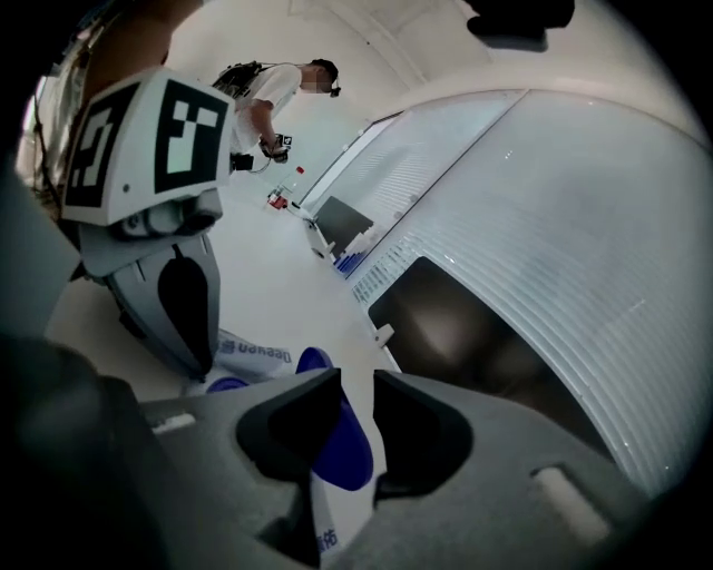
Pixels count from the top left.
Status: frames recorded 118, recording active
Report the depth value at the pack located at [255, 352]. I need it in inches. Format: JSON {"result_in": 6.0}
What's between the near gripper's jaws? A blue oval piece, like a lid
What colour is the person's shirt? The person's shirt is white.
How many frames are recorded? 118 frames
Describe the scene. A wide-angle view looks past dark gripper jaws at a white surface with white packages and blue oval pieces. Another gripper with black and white square markers is on the left. A person wearing headgear and a backpack stands in the background, and ribbed translucent panels with dark rectangles are on the right.
